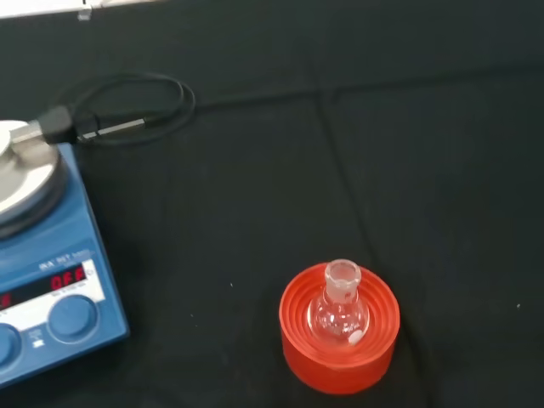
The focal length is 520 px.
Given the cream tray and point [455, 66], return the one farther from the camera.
I can't answer that: there isn't a cream tray in the photo.
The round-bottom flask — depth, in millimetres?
About 401 millimeters from the camera.
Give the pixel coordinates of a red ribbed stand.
[339, 344]
